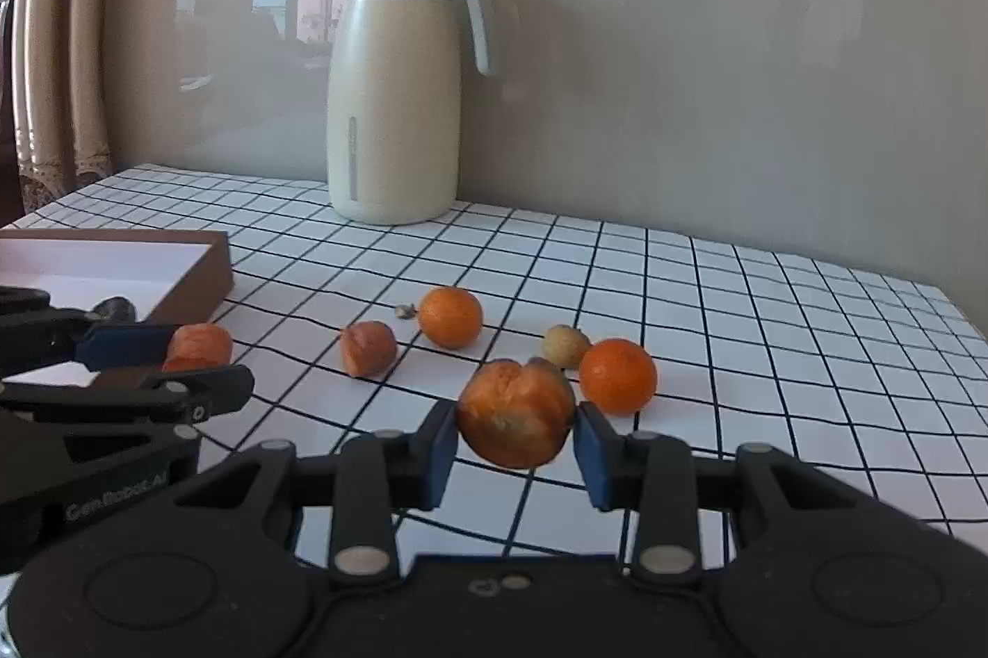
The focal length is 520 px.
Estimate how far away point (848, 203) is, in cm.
47.5
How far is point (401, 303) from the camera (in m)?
0.37
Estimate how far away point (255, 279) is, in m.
0.38
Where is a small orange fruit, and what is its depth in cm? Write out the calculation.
Position in the image: (616, 368)
Opposite edges: (590, 348), (645, 403)
Apparent span = √((645 - 590)² + (403 - 348)²) = 78 px
Real span ≈ 4.2 cm
Depth = focal length · real span / apparent span = 520 · 4.2 / 78 = 28.0 cm
